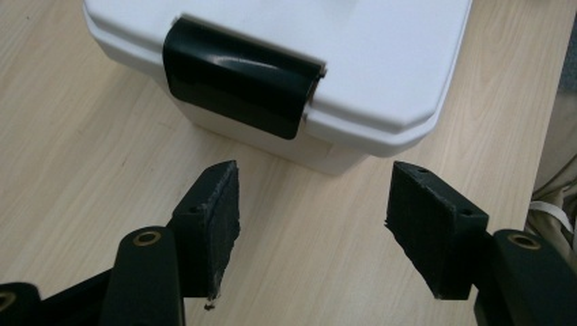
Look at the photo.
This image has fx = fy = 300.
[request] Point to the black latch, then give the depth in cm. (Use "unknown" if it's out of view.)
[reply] (238, 88), 13.0 centimeters
